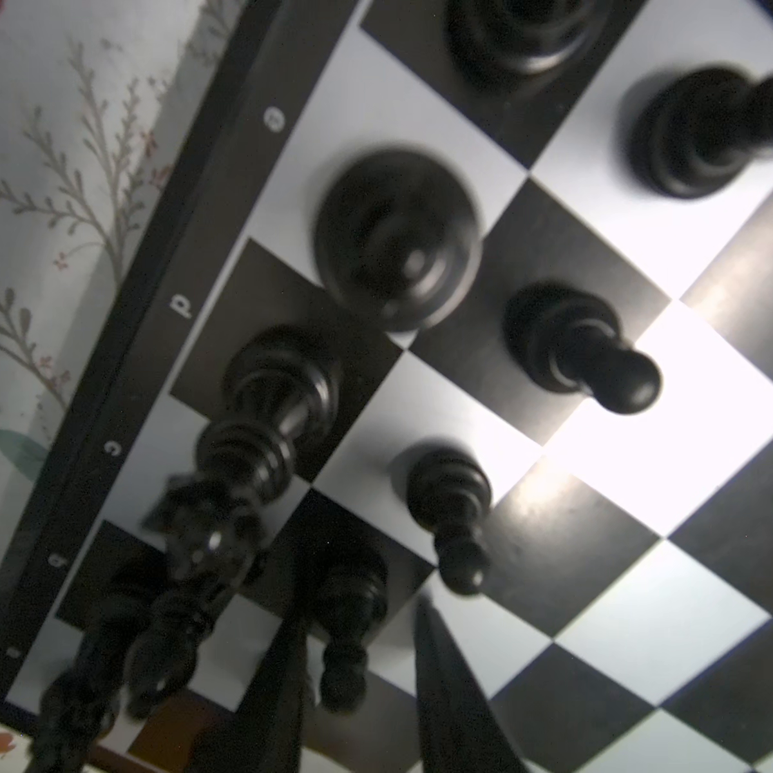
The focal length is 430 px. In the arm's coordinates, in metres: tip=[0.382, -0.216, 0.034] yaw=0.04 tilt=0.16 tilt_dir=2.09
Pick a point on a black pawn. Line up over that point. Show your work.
Black pawn: pixel (346, 622)
Spot straight below the gripper: (355, 638)
Offset right in the image ≈ -0.002 m
Offset up in the image ≈ 0.010 m
Image right, in the arm's axes = (cos(yaw), sin(yaw)) = (cos(0.04), sin(0.04)) = (0.999, 0.040)
Image up, in the arm's axes = (-sin(yaw), cos(yaw)) = (-0.040, 0.999)
Move = offset right × image right + offset up × image up = -0.002 × (0.999, 0.040) + 0.010 × (-0.040, 0.999) = (-0.002, 0.010) m
New position = tip + move = (0.382, -0.216) + (-0.002, 0.010) = (0.380, -0.206) m
Length of the move = √((-0.002)² + 0.010²) = 0.010 m
Lined up before moving (within 0.02 m)? 0.010 < 0.02, so yes
